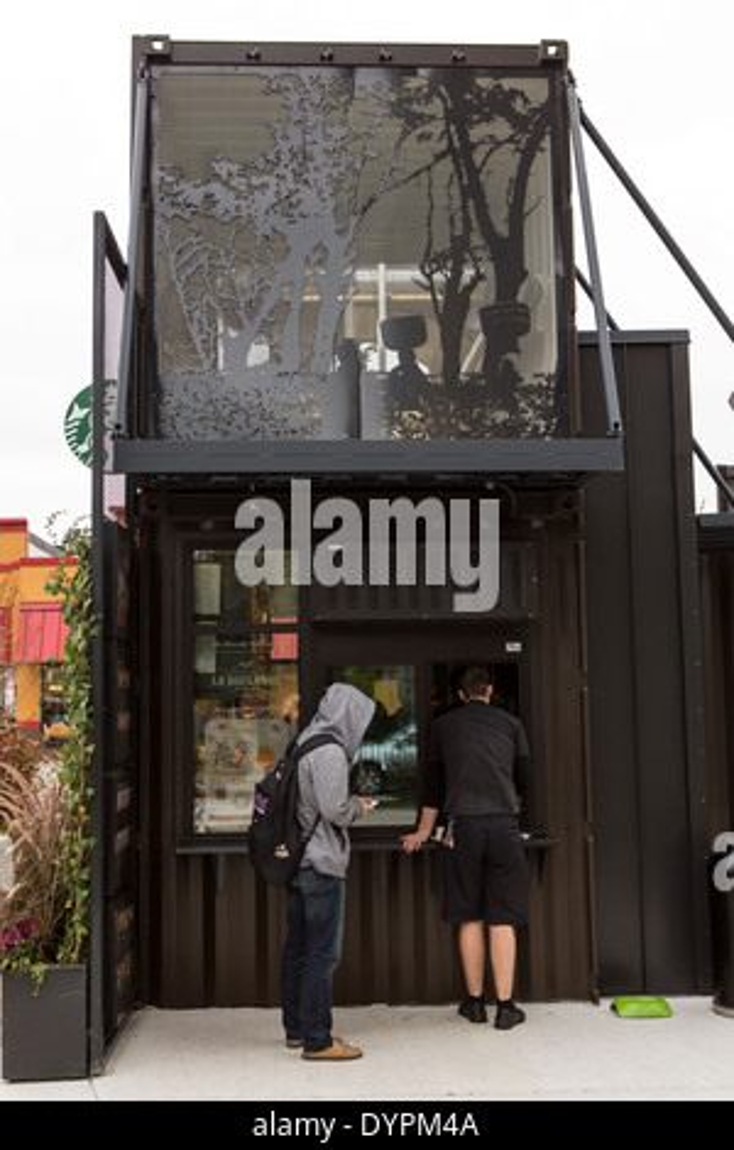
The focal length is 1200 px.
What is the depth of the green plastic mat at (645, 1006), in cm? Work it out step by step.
Edge pixels: (610, 1007), (671, 1007)
Real span: about 33.5 cm
Apparent span = 671 - 610 = 61 px
Depth = focal length * real span / apparent span = 1200 * 33.5 / 61 = 659.0 cm
